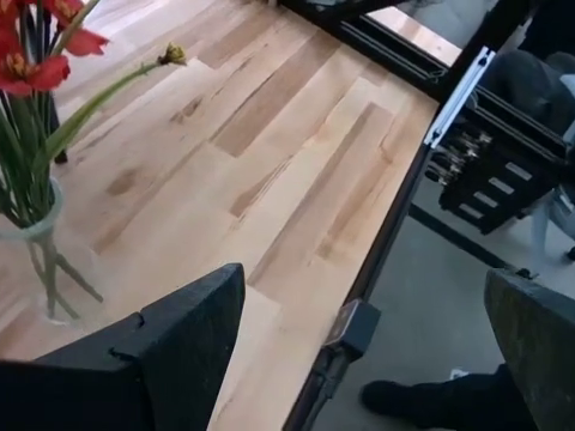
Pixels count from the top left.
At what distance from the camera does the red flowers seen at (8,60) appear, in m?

About 0.142 m

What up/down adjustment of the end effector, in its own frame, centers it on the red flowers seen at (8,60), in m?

0.062 m up

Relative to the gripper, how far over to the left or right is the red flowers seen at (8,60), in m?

0.131 m left

